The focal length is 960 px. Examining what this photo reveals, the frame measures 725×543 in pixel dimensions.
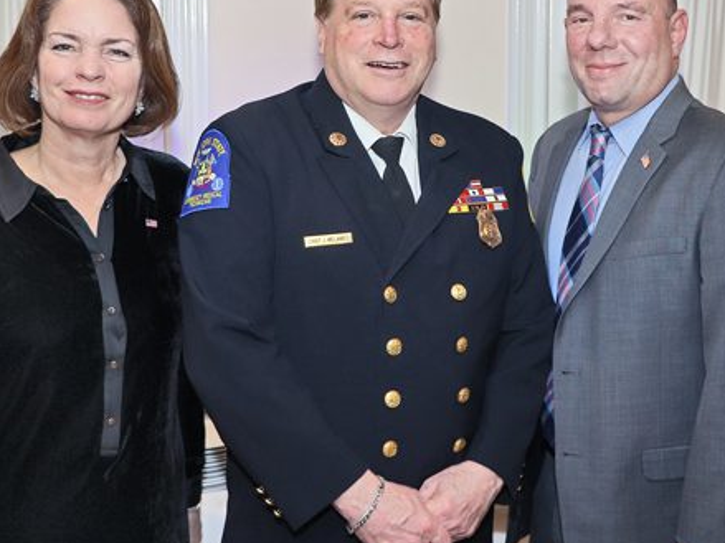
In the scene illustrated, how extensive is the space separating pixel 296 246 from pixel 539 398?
586mm

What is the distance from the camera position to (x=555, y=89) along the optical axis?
350 centimetres

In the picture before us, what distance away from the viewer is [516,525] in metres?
2.11

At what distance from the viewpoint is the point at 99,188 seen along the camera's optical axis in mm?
1861

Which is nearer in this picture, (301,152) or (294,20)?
(301,152)

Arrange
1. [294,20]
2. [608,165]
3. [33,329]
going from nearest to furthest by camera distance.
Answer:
[33,329] → [608,165] → [294,20]

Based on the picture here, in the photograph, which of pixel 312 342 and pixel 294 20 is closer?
pixel 312 342

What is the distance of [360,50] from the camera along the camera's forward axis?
1786mm

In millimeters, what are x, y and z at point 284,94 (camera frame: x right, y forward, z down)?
(-154, 1896, -350)

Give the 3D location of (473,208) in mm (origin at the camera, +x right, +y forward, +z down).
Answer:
(215, 1871, -122)

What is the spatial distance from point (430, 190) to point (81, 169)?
668 mm

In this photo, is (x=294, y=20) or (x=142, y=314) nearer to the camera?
(x=142, y=314)

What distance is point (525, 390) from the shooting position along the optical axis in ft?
6.24

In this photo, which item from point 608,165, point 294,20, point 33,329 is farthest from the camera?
point 294,20

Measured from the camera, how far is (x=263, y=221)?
1.72 metres

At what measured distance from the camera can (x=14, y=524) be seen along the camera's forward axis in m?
1.73

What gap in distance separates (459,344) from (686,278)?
0.44 metres

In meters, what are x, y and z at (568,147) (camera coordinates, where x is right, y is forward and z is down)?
(0.48, 2.21, -0.29)

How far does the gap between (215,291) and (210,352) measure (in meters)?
0.11

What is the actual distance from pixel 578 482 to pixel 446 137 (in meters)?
0.73

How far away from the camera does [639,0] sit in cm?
197

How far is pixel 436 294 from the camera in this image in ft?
5.86

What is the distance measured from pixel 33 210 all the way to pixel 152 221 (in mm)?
237
